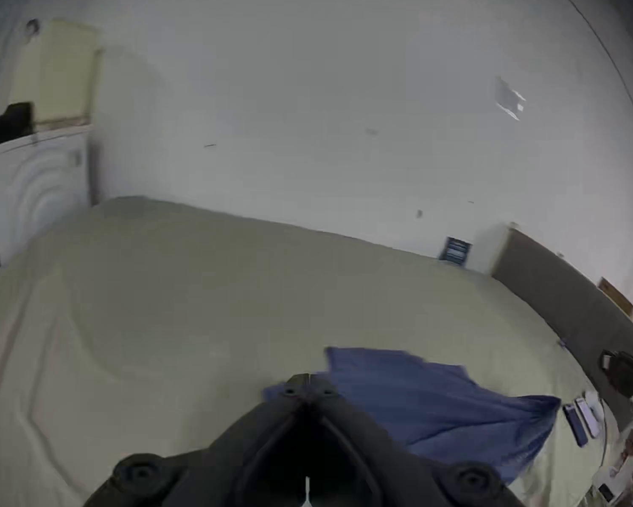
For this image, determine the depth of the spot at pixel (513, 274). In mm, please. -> 991 mm
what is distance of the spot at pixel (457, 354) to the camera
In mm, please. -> 479 mm
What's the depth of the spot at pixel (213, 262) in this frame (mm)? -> 586 mm
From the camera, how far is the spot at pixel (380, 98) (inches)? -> 33.6 in
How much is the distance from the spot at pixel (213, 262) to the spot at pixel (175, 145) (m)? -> 0.656 m
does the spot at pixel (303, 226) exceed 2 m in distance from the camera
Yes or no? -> no
